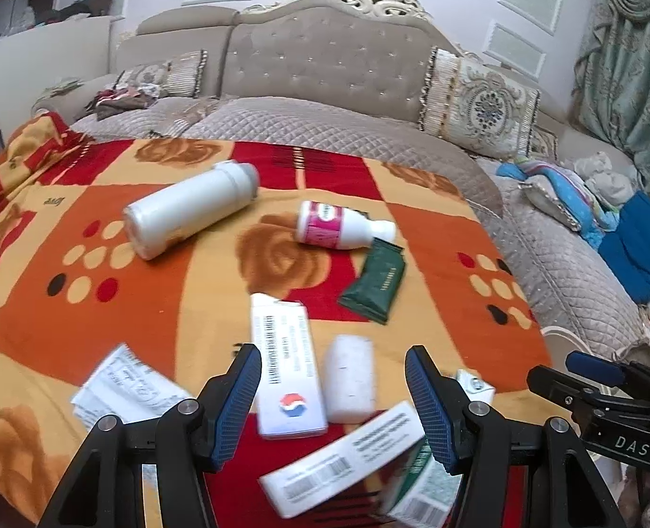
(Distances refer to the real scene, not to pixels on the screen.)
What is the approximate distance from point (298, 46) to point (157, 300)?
1522mm

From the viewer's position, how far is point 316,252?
1.093ft

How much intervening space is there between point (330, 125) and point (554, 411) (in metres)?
1.142

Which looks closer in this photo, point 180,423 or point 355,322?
point 180,423

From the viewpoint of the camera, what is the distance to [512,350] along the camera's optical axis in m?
0.267

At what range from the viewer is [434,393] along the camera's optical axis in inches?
3.25

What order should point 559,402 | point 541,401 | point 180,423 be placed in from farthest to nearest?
point 541,401 → point 559,402 → point 180,423

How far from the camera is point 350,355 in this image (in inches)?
7.65

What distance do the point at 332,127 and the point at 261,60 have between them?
71.0 cm

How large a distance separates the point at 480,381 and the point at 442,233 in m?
0.276

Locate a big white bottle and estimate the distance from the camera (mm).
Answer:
(190,208), 284 mm

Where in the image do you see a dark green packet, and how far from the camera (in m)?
(375, 284), 0.284 m

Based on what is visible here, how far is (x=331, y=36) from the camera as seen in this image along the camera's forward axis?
117.5cm

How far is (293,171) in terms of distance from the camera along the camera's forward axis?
479mm

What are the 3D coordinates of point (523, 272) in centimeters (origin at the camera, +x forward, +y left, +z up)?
(94.1, -76.3, -2.2)

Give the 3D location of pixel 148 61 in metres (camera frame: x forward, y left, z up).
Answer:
(1.218, 1.077, 1.256)

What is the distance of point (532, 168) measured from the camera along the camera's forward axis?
1007 millimetres

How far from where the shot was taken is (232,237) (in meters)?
0.328

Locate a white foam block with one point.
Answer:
(351, 379)

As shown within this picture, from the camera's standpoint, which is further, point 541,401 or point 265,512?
point 541,401

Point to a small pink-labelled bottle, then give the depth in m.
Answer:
(337, 225), 0.312 m
